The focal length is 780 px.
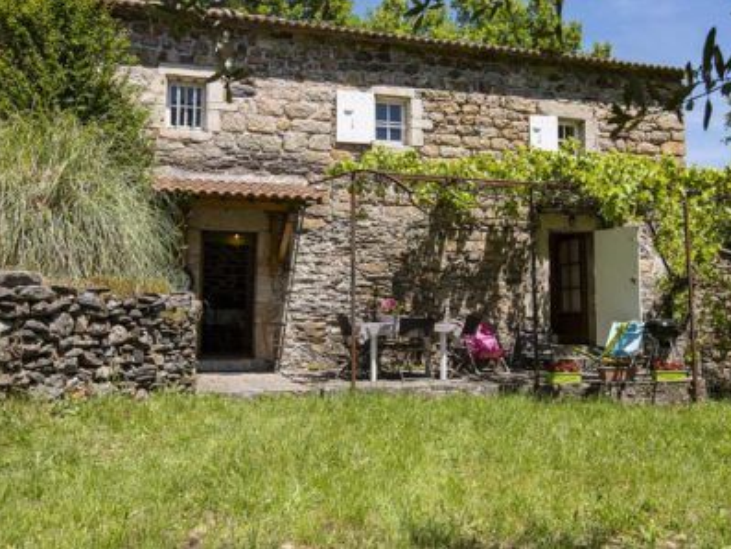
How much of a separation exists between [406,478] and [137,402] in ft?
9.31

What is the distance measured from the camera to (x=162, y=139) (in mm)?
9830

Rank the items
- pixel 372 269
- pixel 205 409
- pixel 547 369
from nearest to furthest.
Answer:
pixel 205 409, pixel 547 369, pixel 372 269

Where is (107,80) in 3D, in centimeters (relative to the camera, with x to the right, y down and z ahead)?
(-298, -225, 909)

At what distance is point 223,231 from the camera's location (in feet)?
33.5

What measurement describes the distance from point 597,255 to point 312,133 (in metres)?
4.27

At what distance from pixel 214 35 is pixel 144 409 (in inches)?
167

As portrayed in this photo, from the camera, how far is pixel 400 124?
1090cm

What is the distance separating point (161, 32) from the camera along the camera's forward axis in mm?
9941

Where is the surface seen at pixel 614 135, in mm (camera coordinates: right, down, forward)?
(633, -354, 1957)

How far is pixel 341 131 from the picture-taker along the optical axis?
410 inches

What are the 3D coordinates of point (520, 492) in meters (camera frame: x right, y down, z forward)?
(0.80, 1.12, 3.97)

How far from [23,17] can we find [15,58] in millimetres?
458

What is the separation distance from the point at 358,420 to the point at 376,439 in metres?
0.78

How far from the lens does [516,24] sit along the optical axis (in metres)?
17.3

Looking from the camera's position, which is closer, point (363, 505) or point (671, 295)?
point (363, 505)

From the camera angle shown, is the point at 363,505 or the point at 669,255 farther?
the point at 669,255

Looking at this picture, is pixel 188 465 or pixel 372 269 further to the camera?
pixel 372 269

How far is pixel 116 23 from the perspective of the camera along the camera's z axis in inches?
384

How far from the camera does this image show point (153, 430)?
17.6 ft

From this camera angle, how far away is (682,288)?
1051cm

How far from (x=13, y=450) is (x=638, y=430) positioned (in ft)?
14.5

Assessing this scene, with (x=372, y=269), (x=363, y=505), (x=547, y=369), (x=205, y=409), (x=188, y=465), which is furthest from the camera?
(x=372, y=269)
